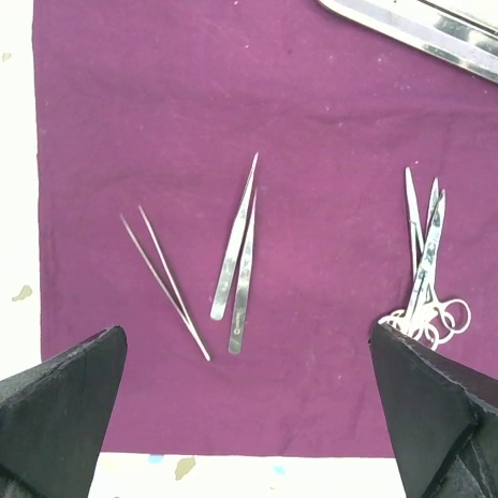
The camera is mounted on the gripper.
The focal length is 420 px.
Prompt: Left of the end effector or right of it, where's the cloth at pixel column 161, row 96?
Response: left

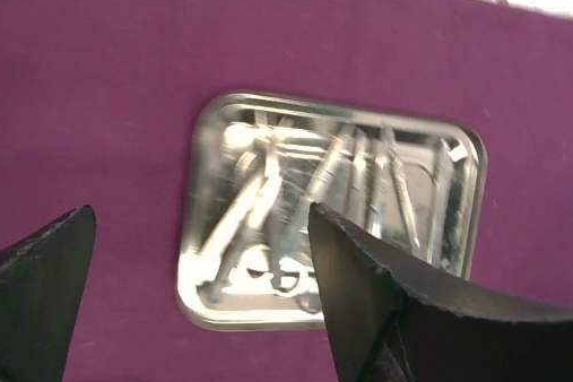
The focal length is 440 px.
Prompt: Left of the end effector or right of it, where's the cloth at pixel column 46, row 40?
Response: left

